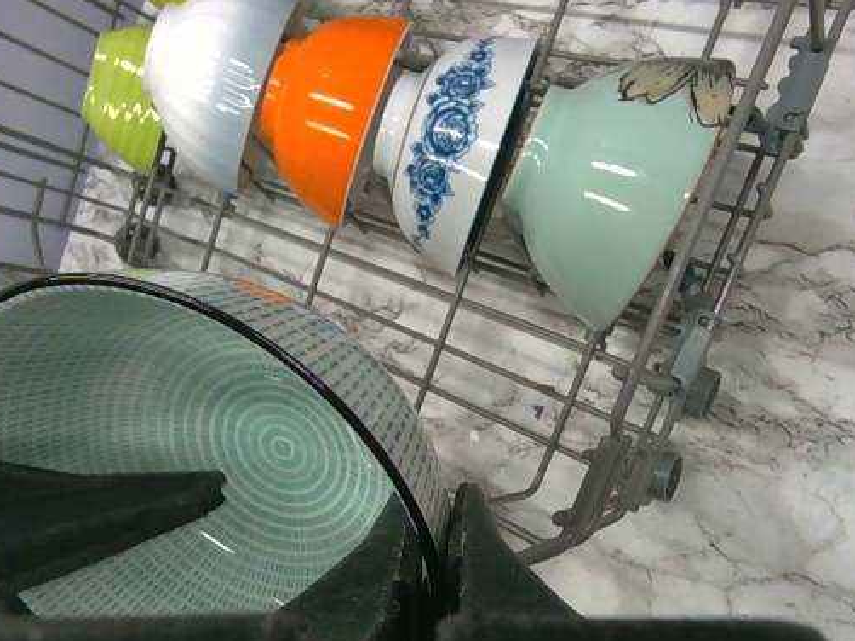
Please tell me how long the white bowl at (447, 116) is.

0.093 metres

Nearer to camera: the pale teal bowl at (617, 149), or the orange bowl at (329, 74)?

the pale teal bowl

